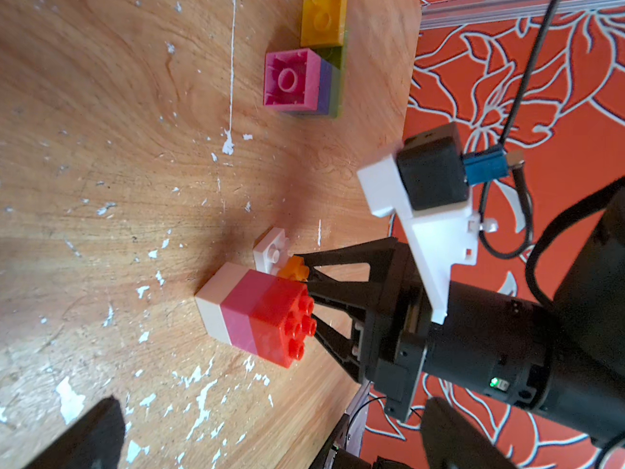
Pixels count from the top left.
- Would the surface at (205, 105) be farther from the viewpoint than the surface at (102, 277)? Reply YES or NO.
- YES.
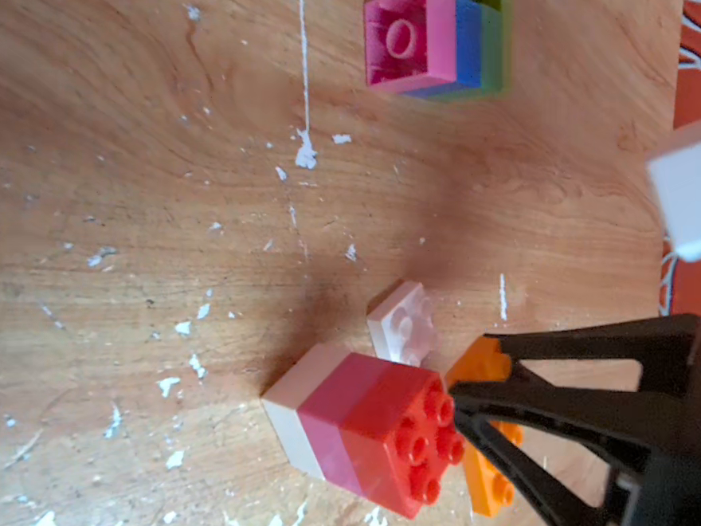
- Would the surface at (13, 72) be farther from the viewpoint than the surface at (589, 308)? Reply YES or NO.
- NO.
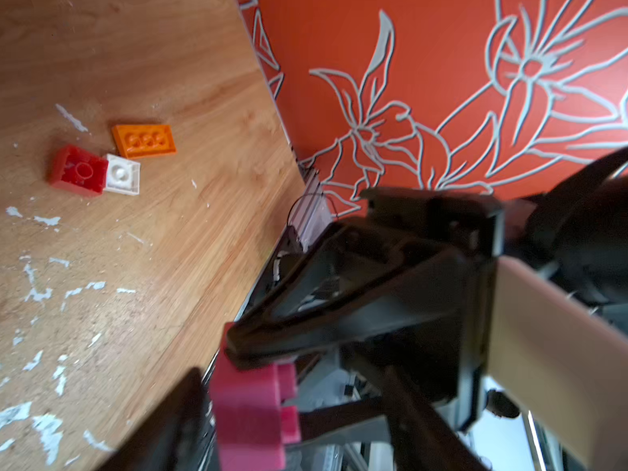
- Would the surface at (154, 386) be farther from the viewpoint than the surface at (354, 88)? Reply YES or NO.
- NO.
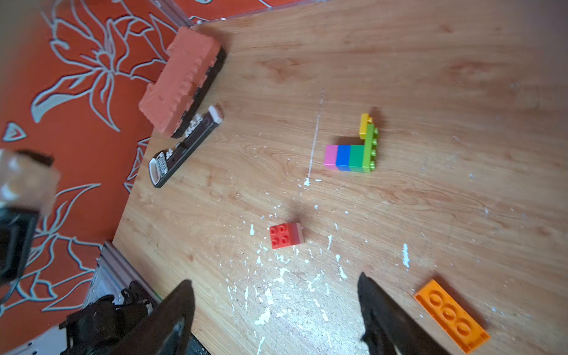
- Would the surface at (373, 164) be farther from the viewpoint than the surface at (292, 158)? Reply YES or NO.
- NO.
